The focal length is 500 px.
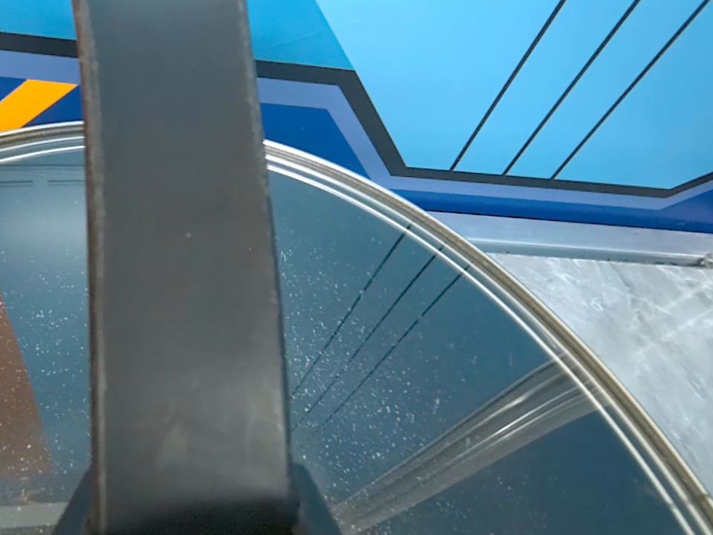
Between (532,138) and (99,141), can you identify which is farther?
(532,138)

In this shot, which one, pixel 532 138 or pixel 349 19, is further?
pixel 532 138

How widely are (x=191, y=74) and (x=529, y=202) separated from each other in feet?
1.147

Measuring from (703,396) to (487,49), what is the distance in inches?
8.29

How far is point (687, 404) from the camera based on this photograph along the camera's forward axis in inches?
13.53

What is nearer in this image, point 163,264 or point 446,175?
point 163,264

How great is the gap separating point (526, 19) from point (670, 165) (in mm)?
178

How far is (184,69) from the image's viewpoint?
8.8cm

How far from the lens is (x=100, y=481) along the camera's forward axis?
0.071 metres

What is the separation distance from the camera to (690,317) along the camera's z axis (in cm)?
38.5

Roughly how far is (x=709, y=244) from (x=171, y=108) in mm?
469

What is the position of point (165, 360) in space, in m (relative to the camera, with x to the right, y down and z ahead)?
(-0.030, 0.014, 0.077)

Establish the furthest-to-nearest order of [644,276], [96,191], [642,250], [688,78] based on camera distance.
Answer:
[642,250]
[644,276]
[688,78]
[96,191]

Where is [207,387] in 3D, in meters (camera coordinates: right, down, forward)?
(-0.024, 0.018, 0.079)

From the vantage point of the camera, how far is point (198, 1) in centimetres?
9.5

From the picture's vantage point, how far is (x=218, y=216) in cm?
8.4

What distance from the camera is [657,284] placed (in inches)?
15.43

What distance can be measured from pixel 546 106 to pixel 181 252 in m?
0.305

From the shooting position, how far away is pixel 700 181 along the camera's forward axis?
43.4cm

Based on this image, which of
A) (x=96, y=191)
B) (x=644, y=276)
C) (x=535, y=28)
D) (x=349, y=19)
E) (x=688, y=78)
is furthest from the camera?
(x=644, y=276)

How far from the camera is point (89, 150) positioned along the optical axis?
3.04 inches

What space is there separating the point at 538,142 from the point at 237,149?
309 mm

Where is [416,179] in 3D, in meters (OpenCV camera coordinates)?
(0.036, -0.056, 0.363)
